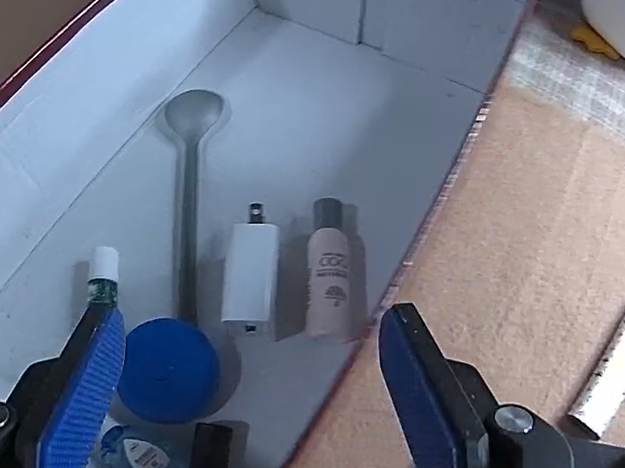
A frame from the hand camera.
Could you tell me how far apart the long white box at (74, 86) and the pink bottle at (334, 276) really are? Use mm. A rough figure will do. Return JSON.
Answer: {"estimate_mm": 159}
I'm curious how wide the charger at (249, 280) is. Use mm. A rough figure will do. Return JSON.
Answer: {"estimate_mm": 23}
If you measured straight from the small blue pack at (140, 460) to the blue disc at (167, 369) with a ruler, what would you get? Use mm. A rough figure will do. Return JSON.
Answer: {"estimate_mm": 44}
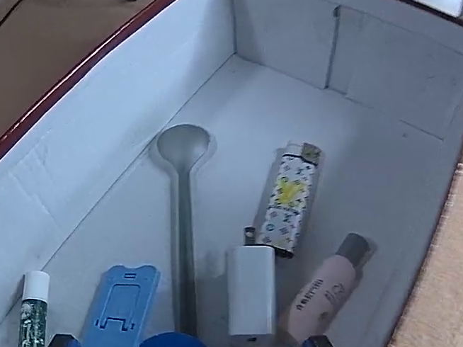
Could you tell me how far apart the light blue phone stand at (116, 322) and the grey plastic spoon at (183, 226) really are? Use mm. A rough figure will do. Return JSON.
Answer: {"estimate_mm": 74}
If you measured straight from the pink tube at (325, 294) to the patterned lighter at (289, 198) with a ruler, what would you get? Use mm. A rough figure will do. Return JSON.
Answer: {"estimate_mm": 67}
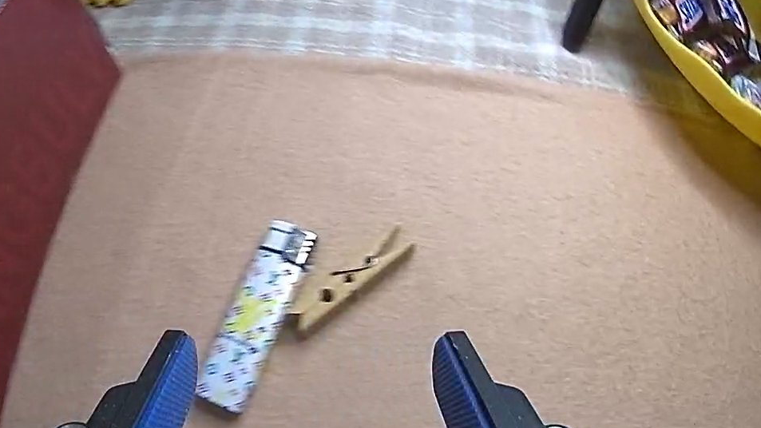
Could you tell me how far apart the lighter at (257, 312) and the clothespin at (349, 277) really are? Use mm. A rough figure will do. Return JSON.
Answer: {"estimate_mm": 40}
